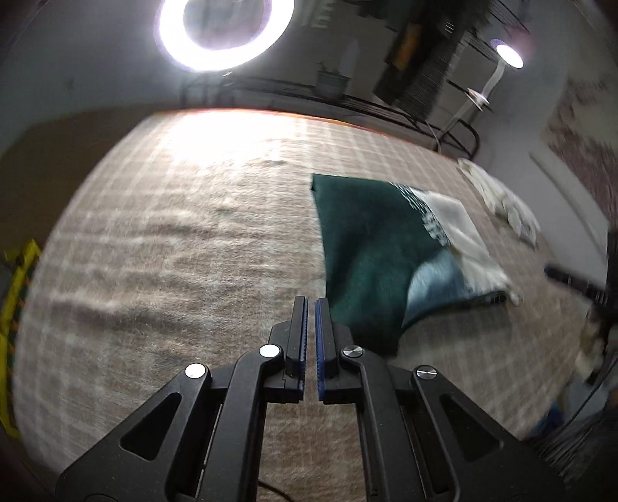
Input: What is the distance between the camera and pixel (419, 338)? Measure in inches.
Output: 8.0 in.
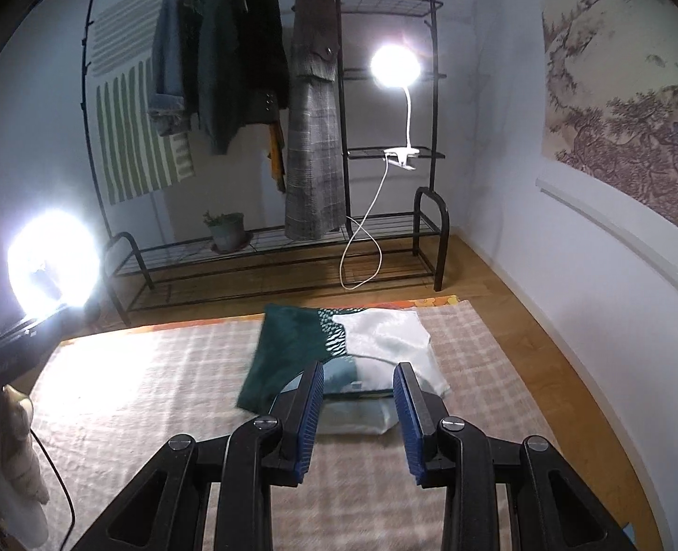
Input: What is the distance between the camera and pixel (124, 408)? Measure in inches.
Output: 15.2 in.
